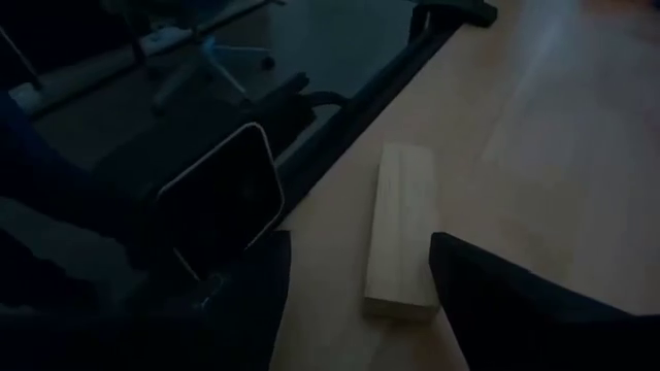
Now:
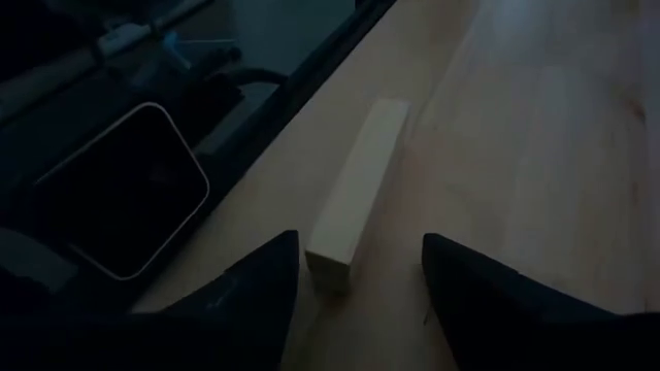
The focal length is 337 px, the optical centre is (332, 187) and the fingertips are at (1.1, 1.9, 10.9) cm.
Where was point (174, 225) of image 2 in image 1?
[250, 236]
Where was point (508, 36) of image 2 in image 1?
[567, 78]
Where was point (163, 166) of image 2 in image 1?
[252, 181]
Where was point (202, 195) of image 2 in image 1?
[276, 210]
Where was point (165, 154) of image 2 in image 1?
[256, 170]
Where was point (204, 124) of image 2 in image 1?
[283, 141]
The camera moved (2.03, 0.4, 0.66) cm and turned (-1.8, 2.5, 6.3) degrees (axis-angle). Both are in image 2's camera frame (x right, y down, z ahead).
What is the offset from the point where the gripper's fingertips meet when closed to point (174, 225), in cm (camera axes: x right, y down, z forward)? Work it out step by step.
In image 1: (250, 236)
Lens distortion: small
With the camera's turn undone = (250, 236) rotated by (1.8, -2.5, -6.3) degrees = (240, 235)
Shift in x = 240 - 174 = 66 px
Pixels from centre = 240 - 332 = -92 px
Depth = (focal length · move right - pixels from centre · move ahead) / shift = (337 · 2.03 - (-92) · 0.66) / 66 = (684.11 - (-60.72)) / 66 = 744.83 / 66 = 11.3 cm
Right of the camera = (x - centre x) · depth / focal length = (174 - 332) · 11.3 / 337 = -5.3 cm
Down from the camera = (y - centre y) · depth / focal length = (225 - 187) · 11.3 / 337 = 1.3 cm
From the fingertips = (right, down, depth) - fingertips = (-5.3, 1.3, 11.3) - (1.1, 1.9, 10.9) = (-6.4, -0.6, 0.4) cm
Is that point where the fingertips would close? no
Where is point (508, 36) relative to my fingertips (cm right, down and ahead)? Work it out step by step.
In image 1: (567, 78)
Lens distortion: small
With the camera's turn undone = (567, 78) rotated by (1.8, -2.5, -6.3) degrees = (535, 45)
Shift in x = 535 - 508 = 27 px
Pixels from centre = 535 - 332 = 203 px
Depth = (focal length · move right - pixels from centre · move ahead) / shift = (337 · 2.03 - 203 · 0.66) / 27 = (684.11 - 133.98) / 27 = 550.13 / 27 = 20.4 cm
Right of the camera ≈ 10.8 cm
Down from the camera ≈ -9.2 cm
From the fingertips = (right, down, depth) - fingertips = (10.8, -9.2, 20.4) - (1.1, 1.9, 10.9) = (9.7, -11.1, 9.5) cm
Is that point where the fingertips would close? no
